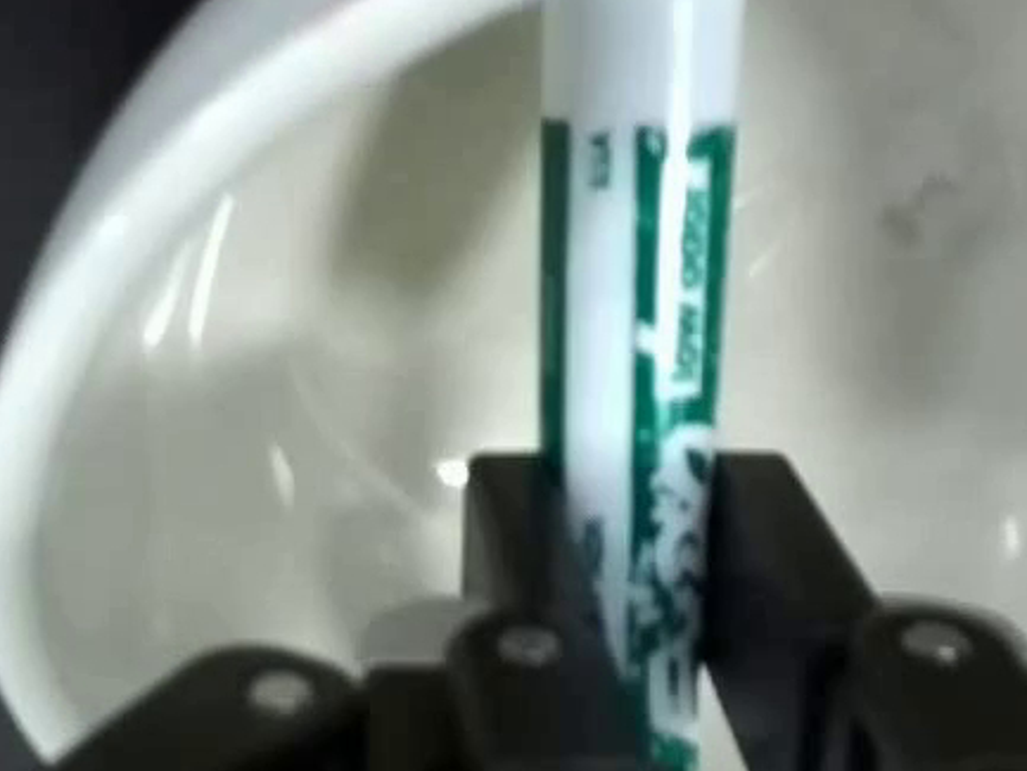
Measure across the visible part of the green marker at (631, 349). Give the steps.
Physical size ≈ 1.5 cm
Endpoints: (541, 345), (719, 354)
Size in the image = √((719 - 541)² + (354 - 345)²) = 178 px
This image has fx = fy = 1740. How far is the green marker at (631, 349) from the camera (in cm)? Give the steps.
Depth = focal length · physical size / size in the image = 1740 · 1.5 / 178 = 14.7 cm
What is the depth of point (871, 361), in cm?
18.8
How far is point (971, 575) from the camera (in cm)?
18.1
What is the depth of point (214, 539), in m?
0.168
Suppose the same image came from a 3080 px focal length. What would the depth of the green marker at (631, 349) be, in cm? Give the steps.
Depth = focal length · physical size / size in the image = 3080 · 1.5 / 178 = 26.0 cm
